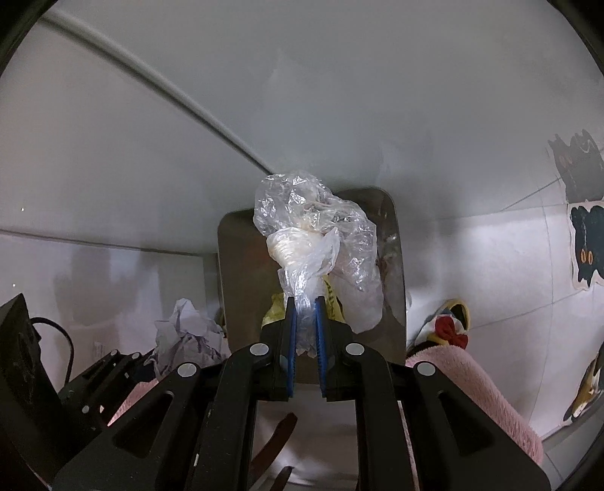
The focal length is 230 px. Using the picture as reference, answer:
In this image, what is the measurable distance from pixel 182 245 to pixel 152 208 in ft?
0.841

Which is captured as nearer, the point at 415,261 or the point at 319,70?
the point at 319,70

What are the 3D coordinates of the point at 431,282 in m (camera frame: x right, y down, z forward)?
(0.311, 0.081, 0.490)

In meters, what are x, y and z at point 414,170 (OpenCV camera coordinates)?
(0.098, -0.069, 0.178)

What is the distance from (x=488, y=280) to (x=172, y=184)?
0.652 m

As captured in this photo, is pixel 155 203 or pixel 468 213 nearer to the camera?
pixel 155 203

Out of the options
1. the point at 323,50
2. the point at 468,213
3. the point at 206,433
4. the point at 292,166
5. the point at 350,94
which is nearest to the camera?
the point at 206,433

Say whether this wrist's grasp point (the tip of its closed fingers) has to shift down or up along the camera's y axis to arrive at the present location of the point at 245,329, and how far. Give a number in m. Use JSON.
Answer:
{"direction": "down", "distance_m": 0.058}

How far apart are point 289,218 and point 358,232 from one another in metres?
0.041

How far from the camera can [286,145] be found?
0.134 meters

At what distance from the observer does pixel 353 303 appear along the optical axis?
138 mm

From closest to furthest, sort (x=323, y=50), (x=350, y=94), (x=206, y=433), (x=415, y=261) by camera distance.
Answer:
(x=206, y=433), (x=323, y=50), (x=350, y=94), (x=415, y=261)

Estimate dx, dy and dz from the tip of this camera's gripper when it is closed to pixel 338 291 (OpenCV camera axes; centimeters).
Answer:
(2.0, -1.2, 0.1)

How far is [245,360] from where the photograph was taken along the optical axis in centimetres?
6.6

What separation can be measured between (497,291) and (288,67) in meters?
0.648

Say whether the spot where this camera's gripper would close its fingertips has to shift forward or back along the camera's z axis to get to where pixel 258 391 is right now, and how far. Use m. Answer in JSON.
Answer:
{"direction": "back", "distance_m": 0.069}

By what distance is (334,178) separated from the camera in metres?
0.193

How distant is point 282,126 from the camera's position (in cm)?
11.3

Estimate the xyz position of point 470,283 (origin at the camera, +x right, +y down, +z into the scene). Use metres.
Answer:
(0.417, 0.087, 0.457)

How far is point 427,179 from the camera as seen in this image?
0.652 ft

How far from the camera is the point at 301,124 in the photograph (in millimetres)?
112

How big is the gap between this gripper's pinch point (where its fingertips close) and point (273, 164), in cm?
10.4

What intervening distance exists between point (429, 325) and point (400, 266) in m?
0.355

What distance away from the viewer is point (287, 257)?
12.3 cm

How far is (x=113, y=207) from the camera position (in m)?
0.178

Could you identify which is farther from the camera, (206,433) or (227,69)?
(227,69)

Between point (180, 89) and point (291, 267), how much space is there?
4.04 inches
